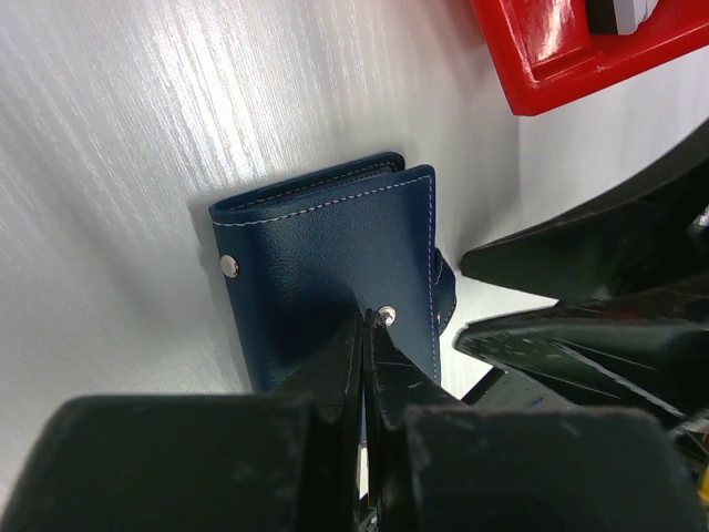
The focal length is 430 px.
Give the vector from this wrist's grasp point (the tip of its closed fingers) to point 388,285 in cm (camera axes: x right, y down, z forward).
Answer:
(0.9, -1.3, 0.5)

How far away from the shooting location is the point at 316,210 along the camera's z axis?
0.125m

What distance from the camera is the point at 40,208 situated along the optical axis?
9.4 cm

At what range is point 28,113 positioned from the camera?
88 mm

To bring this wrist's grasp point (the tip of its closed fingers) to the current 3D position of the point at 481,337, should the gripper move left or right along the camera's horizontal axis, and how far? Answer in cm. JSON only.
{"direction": "right", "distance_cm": 4.6}

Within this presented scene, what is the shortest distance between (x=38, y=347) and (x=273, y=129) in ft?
0.268

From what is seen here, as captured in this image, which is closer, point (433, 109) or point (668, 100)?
point (433, 109)

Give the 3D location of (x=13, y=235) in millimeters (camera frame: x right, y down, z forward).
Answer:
(-75, -7, 93)

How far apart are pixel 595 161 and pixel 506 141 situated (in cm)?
10.4

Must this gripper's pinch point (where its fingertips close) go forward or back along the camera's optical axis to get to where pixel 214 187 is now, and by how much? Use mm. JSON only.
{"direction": "back", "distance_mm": 31}

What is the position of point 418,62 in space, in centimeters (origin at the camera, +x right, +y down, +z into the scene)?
(2.0, -7.2, 15.1)

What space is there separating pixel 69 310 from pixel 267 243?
5.1 cm

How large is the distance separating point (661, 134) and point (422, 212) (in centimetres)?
28.5

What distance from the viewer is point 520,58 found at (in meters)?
0.137

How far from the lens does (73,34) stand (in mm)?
89

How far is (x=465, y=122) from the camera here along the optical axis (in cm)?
17.8

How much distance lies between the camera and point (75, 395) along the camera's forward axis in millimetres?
112

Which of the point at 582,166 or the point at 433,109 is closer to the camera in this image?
the point at 433,109

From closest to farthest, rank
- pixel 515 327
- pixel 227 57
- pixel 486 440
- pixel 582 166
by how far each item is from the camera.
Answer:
pixel 486 440 → pixel 227 57 → pixel 515 327 → pixel 582 166

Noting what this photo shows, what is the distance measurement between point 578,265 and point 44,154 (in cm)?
19.4

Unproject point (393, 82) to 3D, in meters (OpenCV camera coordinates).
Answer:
(0.011, -0.063, 0.147)

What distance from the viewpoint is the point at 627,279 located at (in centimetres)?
19.2

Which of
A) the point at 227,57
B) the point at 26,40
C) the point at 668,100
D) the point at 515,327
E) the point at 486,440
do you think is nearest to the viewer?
the point at 486,440

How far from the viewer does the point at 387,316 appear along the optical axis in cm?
16.0

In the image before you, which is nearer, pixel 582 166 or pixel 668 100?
pixel 582 166

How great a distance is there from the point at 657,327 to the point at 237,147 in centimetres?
14.4

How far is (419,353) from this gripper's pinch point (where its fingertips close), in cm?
4.0
